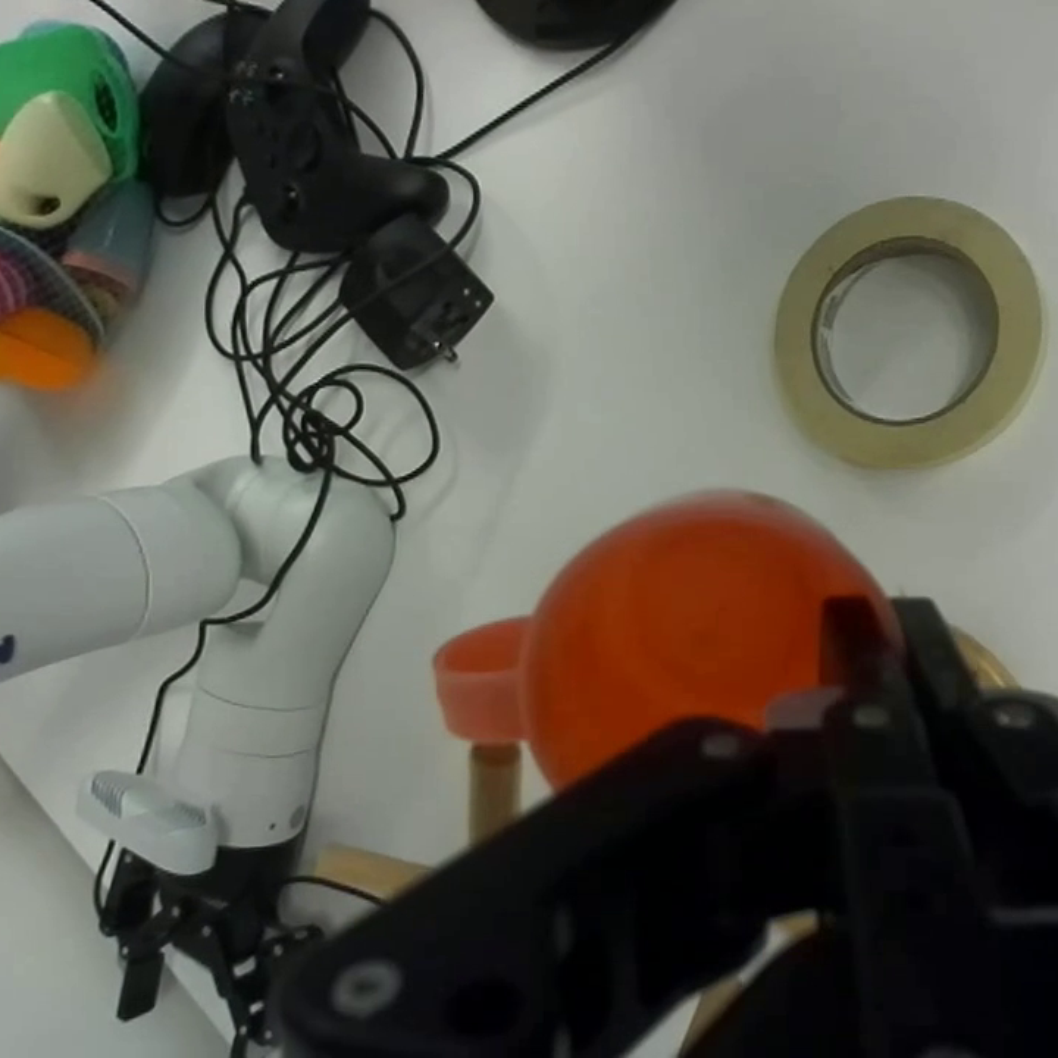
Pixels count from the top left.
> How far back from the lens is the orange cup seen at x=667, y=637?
About 17.1 centimetres.
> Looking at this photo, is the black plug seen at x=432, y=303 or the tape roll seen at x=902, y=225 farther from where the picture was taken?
The black plug.
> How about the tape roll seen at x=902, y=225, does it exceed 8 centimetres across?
Yes.
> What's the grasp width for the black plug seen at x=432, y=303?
About 6.5 centimetres.
